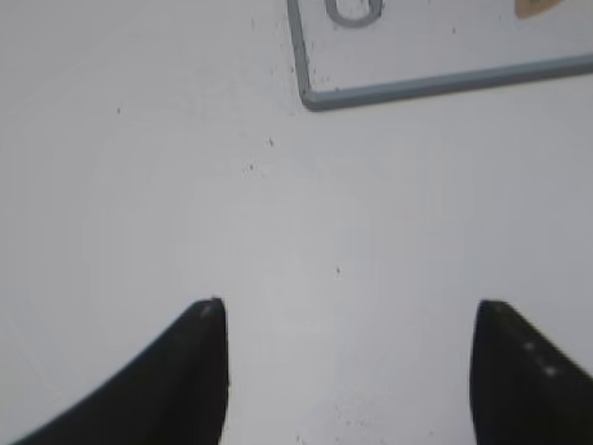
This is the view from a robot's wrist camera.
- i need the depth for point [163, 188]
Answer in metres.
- 0.408 m
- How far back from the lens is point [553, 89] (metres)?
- 0.413 m
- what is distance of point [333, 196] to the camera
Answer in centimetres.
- 39.7 cm
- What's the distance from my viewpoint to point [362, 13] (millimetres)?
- 443 mm
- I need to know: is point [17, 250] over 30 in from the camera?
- no
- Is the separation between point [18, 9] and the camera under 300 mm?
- no
